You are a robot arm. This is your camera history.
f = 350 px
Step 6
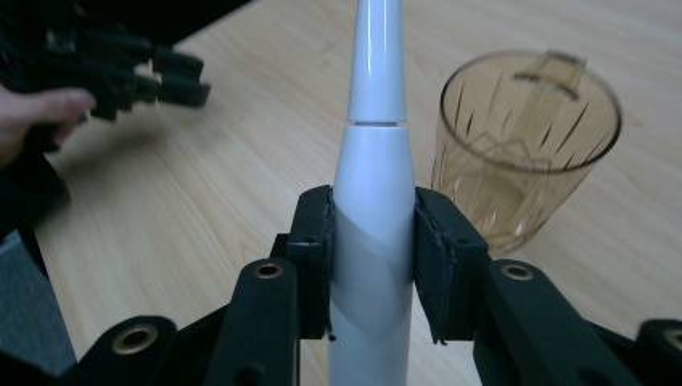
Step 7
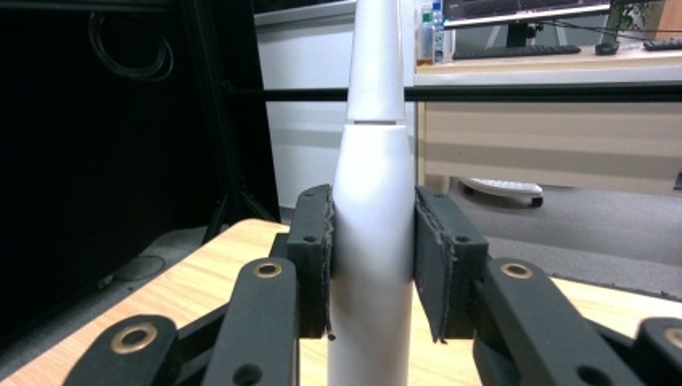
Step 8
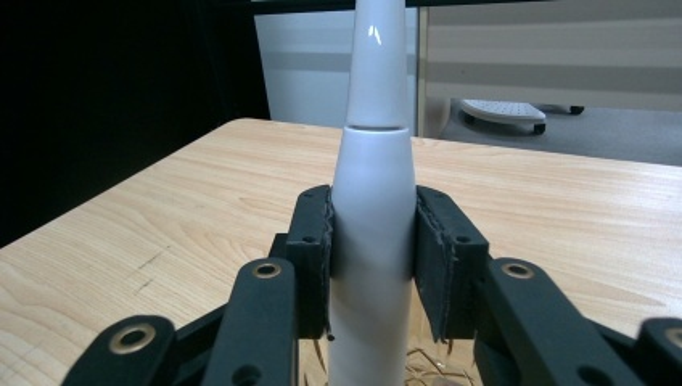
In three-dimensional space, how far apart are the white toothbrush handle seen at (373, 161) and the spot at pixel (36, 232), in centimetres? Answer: 38.1 centimeters
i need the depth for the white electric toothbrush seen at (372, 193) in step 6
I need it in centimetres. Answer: 8.9 centimeters
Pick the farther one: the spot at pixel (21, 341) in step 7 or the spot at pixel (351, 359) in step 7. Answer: the spot at pixel (21, 341) in step 7
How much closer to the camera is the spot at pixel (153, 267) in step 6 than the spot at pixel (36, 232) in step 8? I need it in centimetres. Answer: 6.9 centimeters
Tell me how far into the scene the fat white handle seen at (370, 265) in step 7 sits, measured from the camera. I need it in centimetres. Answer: 9.4 centimeters
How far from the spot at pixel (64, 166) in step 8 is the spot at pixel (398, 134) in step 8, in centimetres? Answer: 129.3 centimeters
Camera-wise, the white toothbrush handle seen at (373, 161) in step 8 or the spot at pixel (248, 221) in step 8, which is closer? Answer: the white toothbrush handle seen at (373, 161) in step 8
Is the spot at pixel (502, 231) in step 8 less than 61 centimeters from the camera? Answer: yes
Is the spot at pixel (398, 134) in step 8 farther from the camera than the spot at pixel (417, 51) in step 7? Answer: no
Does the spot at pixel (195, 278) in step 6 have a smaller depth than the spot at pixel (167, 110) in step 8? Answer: yes
